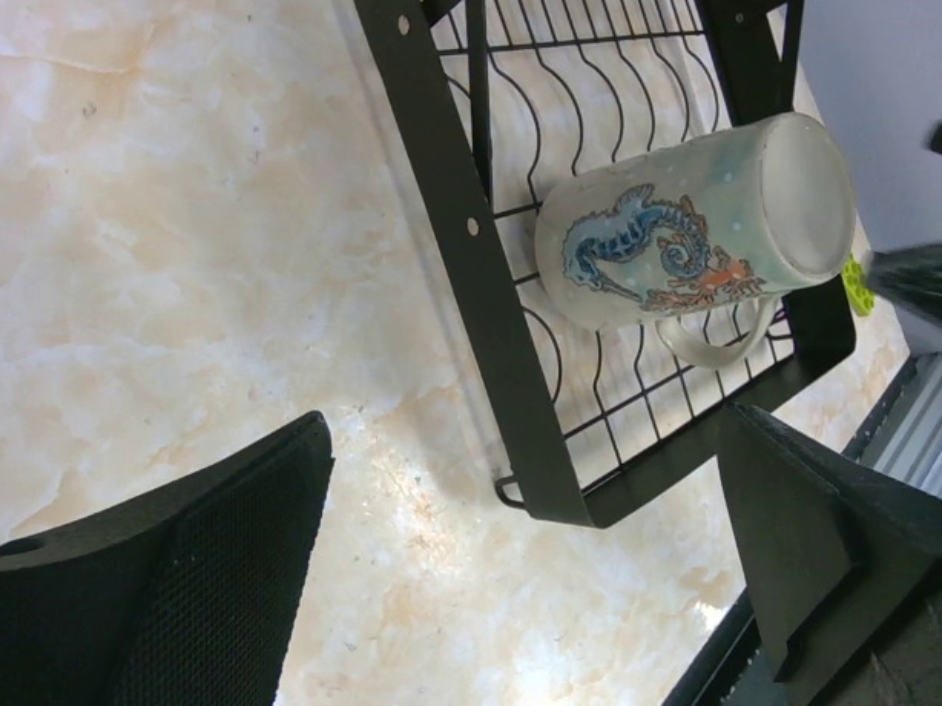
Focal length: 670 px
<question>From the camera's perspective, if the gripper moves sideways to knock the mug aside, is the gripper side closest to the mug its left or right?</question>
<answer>Right</answer>
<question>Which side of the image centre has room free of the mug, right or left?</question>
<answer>Left</answer>
